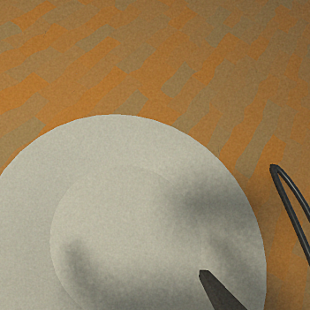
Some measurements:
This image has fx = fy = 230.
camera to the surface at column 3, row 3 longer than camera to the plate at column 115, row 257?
Yep.
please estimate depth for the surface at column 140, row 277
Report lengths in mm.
173 mm.
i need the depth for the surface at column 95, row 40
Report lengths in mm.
299 mm.
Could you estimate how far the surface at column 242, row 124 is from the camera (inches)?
11.9 in.
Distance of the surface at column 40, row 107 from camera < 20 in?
Yep.
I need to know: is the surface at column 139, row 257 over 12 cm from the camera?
Yep.
